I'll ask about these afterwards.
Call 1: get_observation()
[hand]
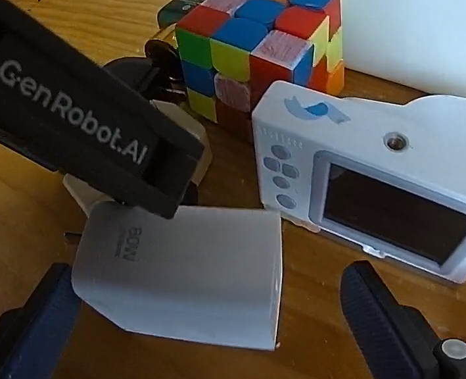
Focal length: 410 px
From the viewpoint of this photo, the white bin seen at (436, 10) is 14.4 centimeters away.
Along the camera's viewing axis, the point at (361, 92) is 19.4 centimeters out.
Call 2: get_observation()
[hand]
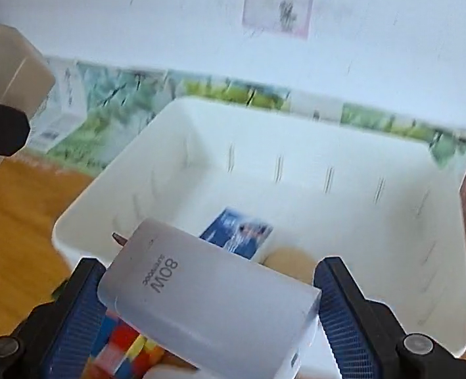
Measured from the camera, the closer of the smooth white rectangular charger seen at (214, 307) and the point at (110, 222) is the smooth white rectangular charger seen at (214, 307).
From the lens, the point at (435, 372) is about 6.7 centimeters away.
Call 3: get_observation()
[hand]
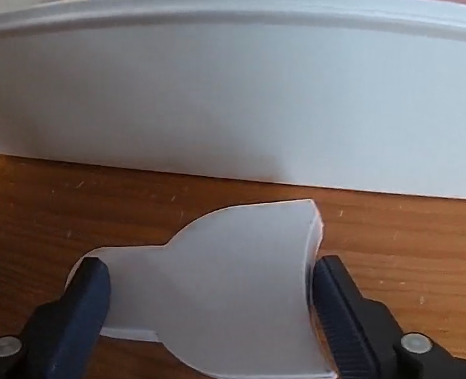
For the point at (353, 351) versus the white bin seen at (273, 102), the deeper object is the white bin seen at (273, 102).
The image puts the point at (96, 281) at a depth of 10.3 centimeters.
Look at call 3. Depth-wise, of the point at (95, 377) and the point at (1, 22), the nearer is the point at (1, 22).
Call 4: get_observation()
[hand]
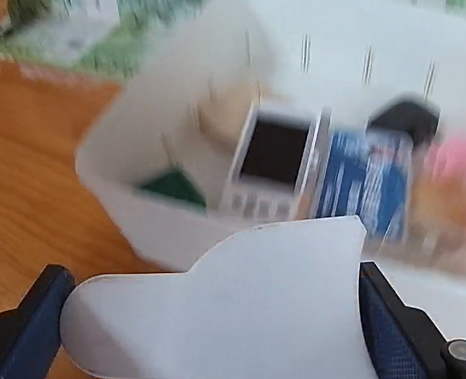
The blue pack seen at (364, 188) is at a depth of 23.6 centimeters.
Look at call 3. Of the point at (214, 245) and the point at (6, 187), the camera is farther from the point at (6, 187).
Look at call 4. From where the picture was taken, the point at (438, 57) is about 30.2 centimeters away.
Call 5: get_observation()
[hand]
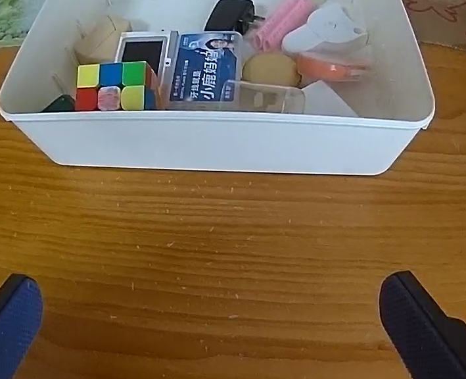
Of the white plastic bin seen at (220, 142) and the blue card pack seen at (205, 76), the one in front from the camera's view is the white plastic bin.
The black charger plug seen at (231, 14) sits 36.8 centimeters from the camera.
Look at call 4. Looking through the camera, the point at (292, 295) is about 10.0 centimeters away.
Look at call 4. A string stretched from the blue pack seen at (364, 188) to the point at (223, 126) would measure 11.1 centimeters.
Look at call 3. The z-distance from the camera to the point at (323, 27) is 8.1 centimeters.
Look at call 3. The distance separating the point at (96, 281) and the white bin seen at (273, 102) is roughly 6.8 centimeters.
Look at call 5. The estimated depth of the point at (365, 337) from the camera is 26.2 centimeters.
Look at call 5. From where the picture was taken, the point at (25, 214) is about 31.3 centimeters away.
